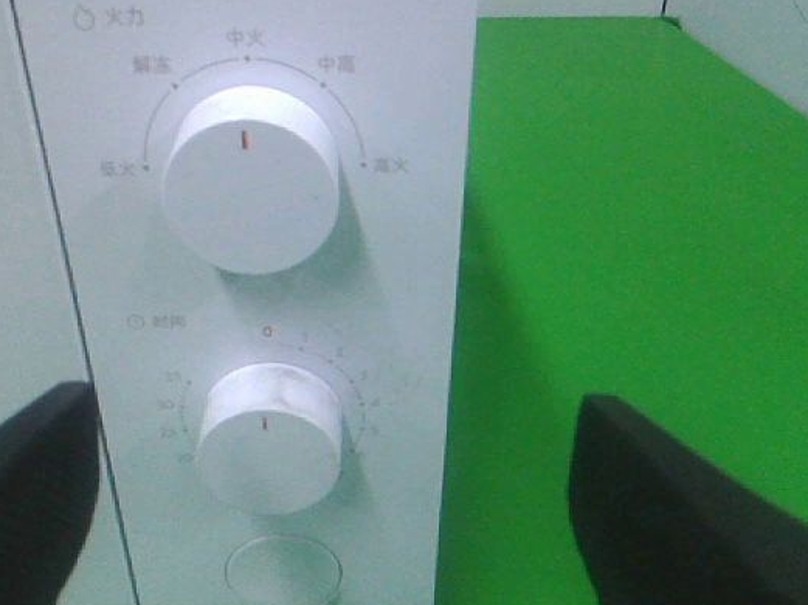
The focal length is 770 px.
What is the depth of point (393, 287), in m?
0.188
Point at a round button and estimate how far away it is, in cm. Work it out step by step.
Position in the image: (283, 573)
Endpoints: (225, 575), (341, 575)
Span in pixels = 341 - 225 = 116 px
Actual span: about 3.5 cm
Distance from the camera = focal length * actual span / span in pixels = 770 * 3.5 / 116 = 23.2 cm
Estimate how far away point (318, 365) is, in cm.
19.7
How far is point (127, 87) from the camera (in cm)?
16.2
